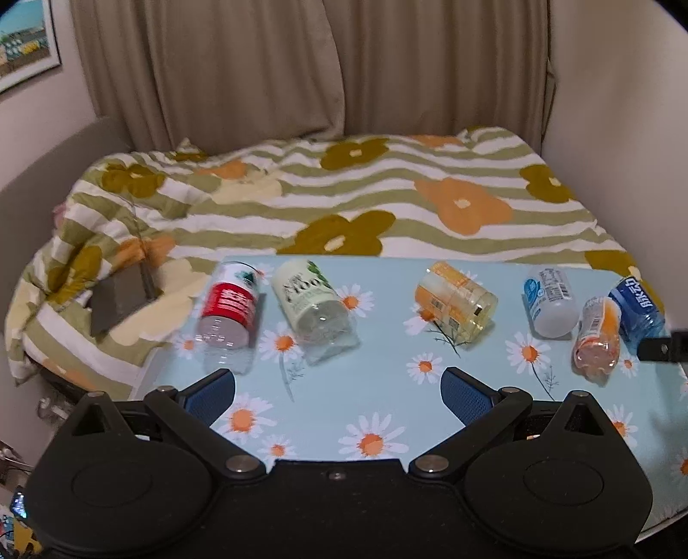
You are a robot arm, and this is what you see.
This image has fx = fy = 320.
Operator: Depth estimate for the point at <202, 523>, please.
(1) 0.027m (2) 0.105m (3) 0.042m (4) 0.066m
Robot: (3)
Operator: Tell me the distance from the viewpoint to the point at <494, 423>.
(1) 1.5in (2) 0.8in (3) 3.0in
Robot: (3)
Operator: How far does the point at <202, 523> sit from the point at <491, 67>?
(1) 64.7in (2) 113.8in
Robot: (1)
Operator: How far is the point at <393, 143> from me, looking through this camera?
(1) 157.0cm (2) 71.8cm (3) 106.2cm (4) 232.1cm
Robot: (3)
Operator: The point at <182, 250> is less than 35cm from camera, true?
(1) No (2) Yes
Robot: (1)
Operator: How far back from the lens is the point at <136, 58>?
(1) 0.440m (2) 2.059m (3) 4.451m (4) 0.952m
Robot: (4)
